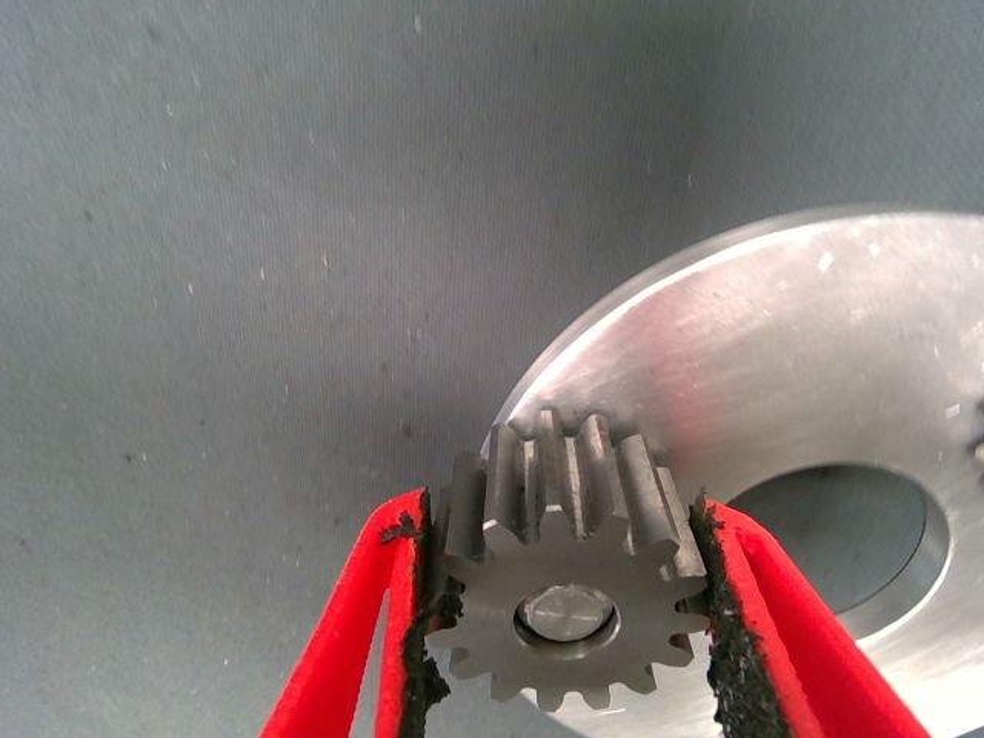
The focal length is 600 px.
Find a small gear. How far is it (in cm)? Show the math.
Position in the image: (569, 557)
Opposite edges: (437, 555), (702, 569)
Size in the image = √((702 - 437)² + (569 - 555)²) = 265 px
Actual size ≈ 3.7 cm
Depth = focal length · actual size / size in the image = 600 · 3.7 / 265 = 8.4 cm
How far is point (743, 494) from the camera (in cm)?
11.3
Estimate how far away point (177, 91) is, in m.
0.09
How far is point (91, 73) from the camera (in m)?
0.09
